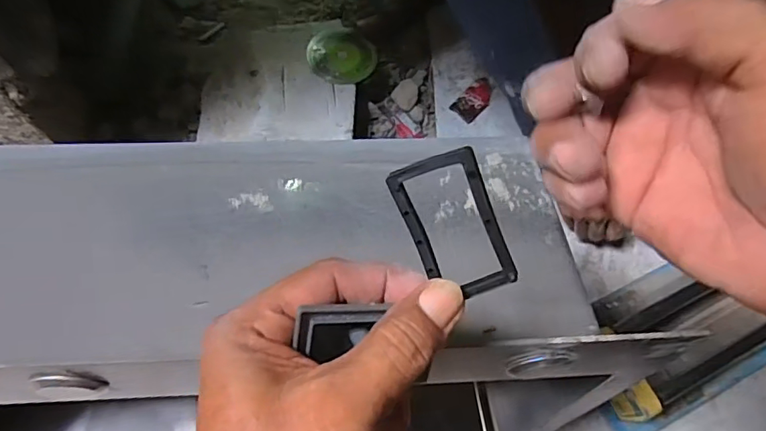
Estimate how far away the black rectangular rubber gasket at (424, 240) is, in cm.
20.9
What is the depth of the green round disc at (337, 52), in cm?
81.7
